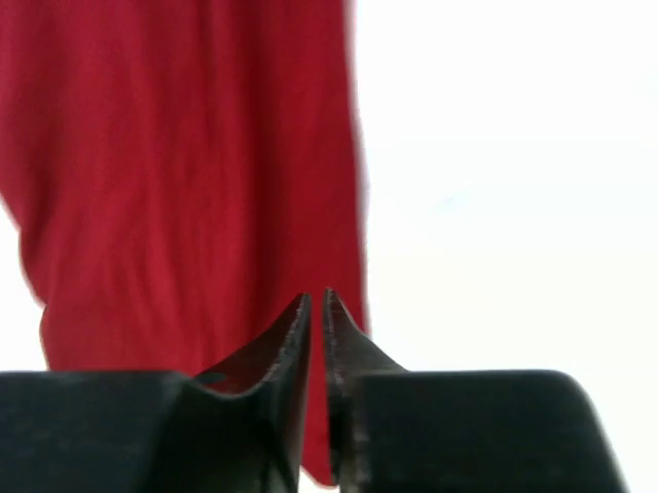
Question: Guess how far pixel 501,270 is from the lens. Report lengths in mm. Return JSON.
Answer: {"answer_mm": 191}

Question: Figure out whether pixel 38,266 or pixel 308,175 is nearer the camera. Return JSON.
Answer: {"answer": "pixel 308,175"}

Question: So is pixel 135,316 further from the camera than 100 mm, would you say? Return JSON.
Answer: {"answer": true}

Question: How distant is pixel 335,176 from pixel 135,316 in mm? Return JSON.
Answer: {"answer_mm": 158}

Question: Next, the distance between pixel 202,55 and pixel 366,98. Report lengths in mm. Return JSON.
Answer: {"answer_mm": 77}

Question: Please tell me the depth of pixel 335,176 as seen from the camera. Report lengths in mm. Return JSON.
Answer: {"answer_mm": 190}

